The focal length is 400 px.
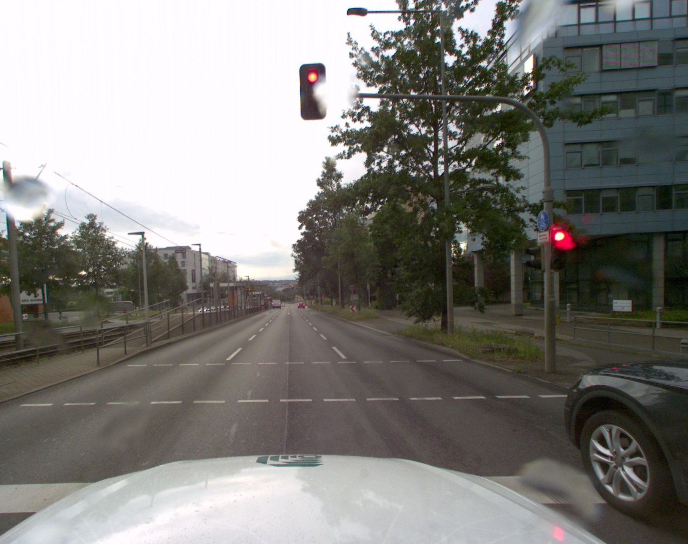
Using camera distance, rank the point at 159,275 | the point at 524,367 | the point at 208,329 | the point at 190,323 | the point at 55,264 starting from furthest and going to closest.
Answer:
the point at 159,275
the point at 55,264
the point at 208,329
the point at 190,323
the point at 524,367

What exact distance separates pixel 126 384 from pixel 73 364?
371cm

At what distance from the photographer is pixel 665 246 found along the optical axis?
33551 millimetres

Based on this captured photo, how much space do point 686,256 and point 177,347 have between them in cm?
3311

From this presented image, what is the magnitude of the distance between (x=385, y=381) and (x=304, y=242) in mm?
37794

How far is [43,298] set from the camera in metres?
45.9

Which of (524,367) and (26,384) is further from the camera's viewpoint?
(524,367)

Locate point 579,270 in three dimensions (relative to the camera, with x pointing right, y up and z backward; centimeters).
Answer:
(2040, -6, -3930)

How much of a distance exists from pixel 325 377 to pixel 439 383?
2216 mm

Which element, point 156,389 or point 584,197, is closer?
point 156,389

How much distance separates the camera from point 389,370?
30.2 ft

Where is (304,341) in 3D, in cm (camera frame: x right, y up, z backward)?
(-169, -280, -1591)

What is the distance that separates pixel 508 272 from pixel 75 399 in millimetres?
13772

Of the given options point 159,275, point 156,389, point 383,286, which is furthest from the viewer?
point 159,275

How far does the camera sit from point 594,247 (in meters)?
37.3

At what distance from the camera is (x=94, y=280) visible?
46.6m

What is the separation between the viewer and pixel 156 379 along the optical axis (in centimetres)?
774

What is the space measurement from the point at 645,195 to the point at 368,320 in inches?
850

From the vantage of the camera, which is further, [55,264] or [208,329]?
[55,264]

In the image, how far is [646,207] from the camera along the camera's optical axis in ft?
109

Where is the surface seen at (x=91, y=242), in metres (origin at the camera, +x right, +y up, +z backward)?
(-33.46, 3.90, -48.60)

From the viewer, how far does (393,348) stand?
1359 centimetres

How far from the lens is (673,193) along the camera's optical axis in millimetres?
33312
